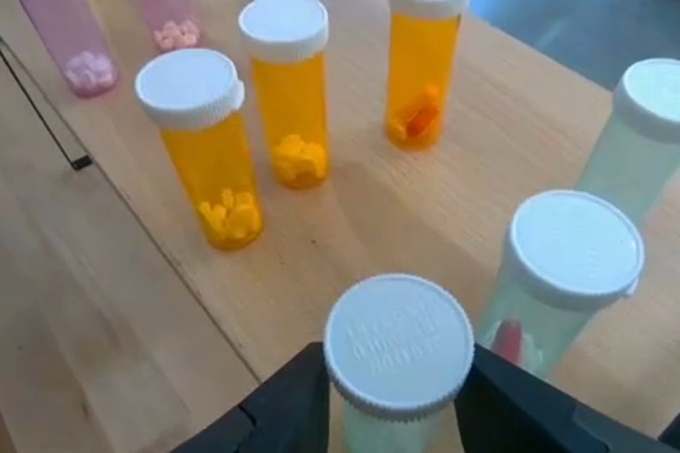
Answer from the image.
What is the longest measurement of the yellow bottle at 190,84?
6.2 centimeters

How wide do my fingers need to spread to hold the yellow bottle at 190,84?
2.3 centimeters

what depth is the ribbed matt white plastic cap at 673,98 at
12.2 centimeters

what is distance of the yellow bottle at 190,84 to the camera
12.5 centimeters

